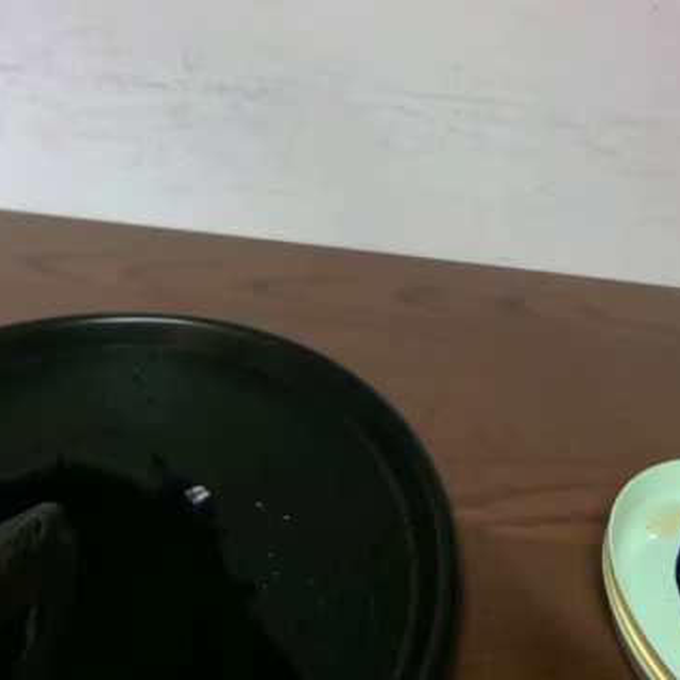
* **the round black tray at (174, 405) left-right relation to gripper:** Left.
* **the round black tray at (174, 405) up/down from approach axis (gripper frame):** Down 12.6 cm.
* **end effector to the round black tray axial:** 25.7 cm.
